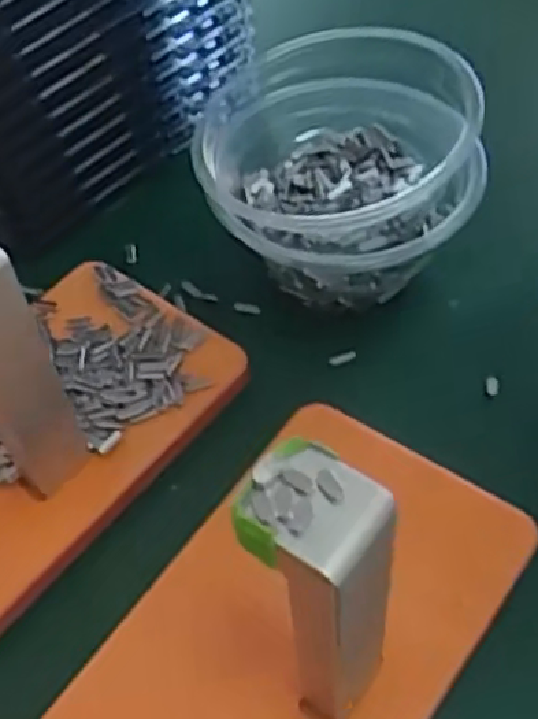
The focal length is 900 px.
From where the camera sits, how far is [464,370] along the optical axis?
0.371 metres

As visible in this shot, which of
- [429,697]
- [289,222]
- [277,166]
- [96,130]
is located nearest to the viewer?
[429,697]

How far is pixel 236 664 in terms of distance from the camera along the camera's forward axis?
294 mm

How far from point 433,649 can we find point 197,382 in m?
0.134

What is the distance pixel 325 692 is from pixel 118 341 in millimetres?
162

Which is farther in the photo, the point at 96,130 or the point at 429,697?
the point at 96,130

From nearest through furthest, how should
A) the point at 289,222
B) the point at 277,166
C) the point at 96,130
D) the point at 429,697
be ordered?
the point at 429,697 < the point at 289,222 < the point at 277,166 < the point at 96,130

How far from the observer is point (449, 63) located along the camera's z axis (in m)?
0.362

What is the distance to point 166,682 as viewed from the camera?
29.3 cm

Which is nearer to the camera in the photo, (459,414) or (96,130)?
(459,414)

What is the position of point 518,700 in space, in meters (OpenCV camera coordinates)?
(0.080, 0.109, 0.293)

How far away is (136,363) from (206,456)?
0.047 meters

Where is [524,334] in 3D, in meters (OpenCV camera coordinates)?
(0.103, -0.010, 0.374)

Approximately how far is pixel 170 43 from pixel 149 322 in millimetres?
144

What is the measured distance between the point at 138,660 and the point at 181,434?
0.090 m

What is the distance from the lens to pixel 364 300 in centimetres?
38.7

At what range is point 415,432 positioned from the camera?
0.365 metres

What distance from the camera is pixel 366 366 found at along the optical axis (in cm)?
37.8

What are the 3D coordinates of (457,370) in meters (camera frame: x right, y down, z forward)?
(0.076, 0.004, 0.371)

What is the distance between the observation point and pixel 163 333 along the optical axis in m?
0.374

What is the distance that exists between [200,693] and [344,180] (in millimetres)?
215

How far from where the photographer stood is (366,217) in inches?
13.98

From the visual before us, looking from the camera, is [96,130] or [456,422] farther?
[96,130]
